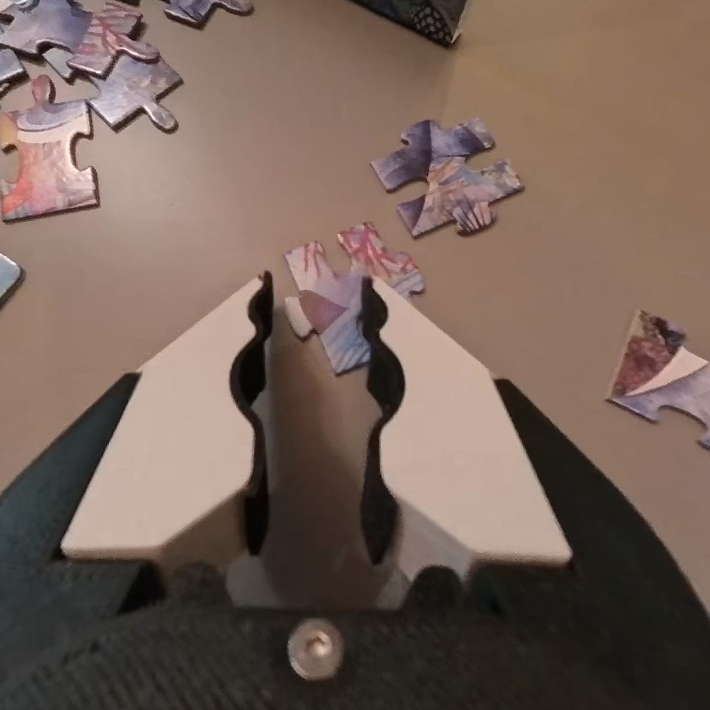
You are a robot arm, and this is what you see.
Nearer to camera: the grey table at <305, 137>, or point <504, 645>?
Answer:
point <504, 645>
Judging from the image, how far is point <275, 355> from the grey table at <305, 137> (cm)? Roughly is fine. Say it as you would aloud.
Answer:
nine centimetres
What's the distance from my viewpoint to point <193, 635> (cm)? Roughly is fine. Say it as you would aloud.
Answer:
five centimetres
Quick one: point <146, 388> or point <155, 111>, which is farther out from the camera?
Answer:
point <155, 111>
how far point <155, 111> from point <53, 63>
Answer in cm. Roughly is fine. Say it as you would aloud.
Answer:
five centimetres
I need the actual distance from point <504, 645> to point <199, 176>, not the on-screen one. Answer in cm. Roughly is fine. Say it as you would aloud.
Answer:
seventeen centimetres
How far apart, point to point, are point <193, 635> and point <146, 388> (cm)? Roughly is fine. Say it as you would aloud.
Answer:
five centimetres
